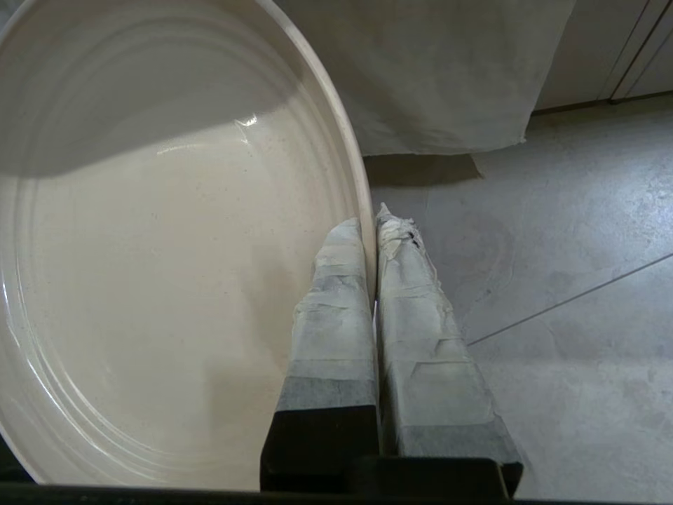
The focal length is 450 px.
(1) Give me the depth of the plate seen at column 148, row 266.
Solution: 195 millimetres.
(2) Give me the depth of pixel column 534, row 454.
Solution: 640 millimetres.
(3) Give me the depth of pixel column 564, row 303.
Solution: 631 millimetres.
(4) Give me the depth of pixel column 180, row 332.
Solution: 191 millimetres.
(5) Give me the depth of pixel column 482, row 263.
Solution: 672 millimetres.
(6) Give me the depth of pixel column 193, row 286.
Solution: 188 millimetres.
